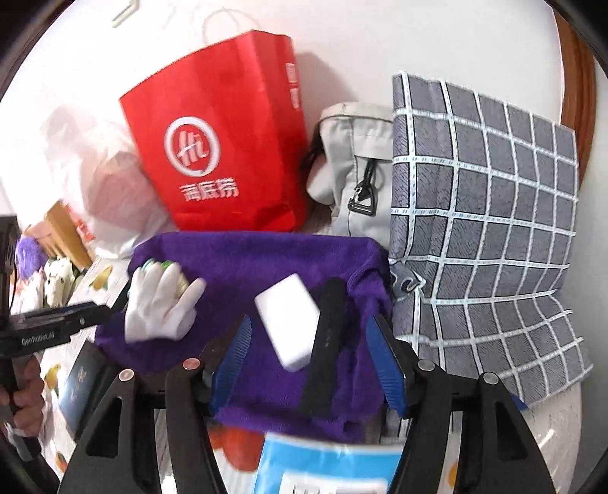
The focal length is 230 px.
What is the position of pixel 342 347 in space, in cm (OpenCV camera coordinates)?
(2.8, 7.4, 18.4)

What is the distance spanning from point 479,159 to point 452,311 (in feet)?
0.48

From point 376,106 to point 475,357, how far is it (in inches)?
10.34

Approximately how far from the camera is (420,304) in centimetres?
17.7

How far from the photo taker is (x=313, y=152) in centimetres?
30.7

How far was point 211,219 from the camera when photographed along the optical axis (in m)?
0.33

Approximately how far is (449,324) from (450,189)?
0.12 metres

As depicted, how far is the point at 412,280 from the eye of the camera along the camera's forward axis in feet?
0.62

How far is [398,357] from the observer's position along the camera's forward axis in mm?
76

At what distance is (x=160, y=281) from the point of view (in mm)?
231

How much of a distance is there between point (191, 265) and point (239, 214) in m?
0.10

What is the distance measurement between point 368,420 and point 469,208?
187 millimetres

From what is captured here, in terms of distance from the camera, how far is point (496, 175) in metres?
0.15

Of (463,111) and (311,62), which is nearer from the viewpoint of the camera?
(463,111)

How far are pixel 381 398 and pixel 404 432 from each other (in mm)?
35

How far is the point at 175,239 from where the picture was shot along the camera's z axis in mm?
320

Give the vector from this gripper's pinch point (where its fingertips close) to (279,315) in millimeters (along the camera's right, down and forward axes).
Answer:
(-28, 15, 76)

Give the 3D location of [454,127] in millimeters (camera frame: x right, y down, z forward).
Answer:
(124, -111, 148)

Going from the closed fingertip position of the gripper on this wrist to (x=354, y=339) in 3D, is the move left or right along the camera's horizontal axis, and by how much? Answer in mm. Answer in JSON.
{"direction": "right", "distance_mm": 37}

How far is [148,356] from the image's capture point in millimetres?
212

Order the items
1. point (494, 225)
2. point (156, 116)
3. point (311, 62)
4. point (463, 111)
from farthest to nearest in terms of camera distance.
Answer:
1. point (311, 62)
2. point (156, 116)
3. point (494, 225)
4. point (463, 111)

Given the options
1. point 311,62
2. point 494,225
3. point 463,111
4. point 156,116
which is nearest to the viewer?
point 463,111

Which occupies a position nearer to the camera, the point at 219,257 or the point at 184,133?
the point at 184,133

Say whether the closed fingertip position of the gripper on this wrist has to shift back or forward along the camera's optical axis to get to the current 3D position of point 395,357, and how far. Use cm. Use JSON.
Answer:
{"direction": "back", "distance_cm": 5.3}

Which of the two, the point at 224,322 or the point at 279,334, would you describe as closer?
the point at 279,334

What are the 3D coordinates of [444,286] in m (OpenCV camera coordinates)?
(0.130, 0.026, 0.196)

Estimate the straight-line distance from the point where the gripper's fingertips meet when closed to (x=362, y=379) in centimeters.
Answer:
7.5
